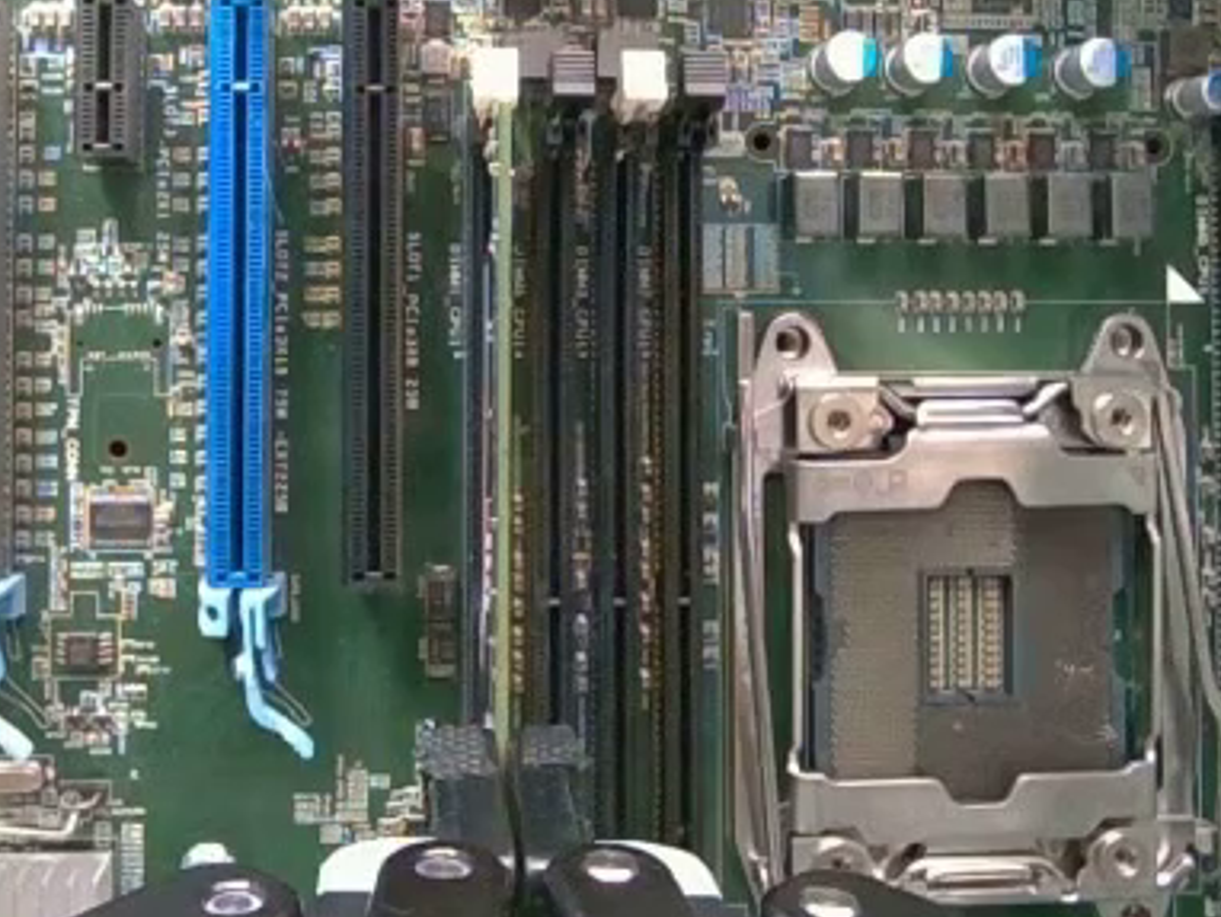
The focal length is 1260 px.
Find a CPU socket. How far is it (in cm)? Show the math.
Position in the image: (992, 678)
Edges: (733, 628), (1206, 633)
Apparent size = √((1206 − 733)² + (633 − 628)²) = 473 px
Real size ≈ 7.9 cm
Distance from the camera = focal length × real size / apparent size = 1260 × 7.9 / 473 = 21.0 cm
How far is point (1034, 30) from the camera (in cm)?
20.9
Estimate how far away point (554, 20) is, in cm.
20.6
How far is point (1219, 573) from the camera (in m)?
0.207
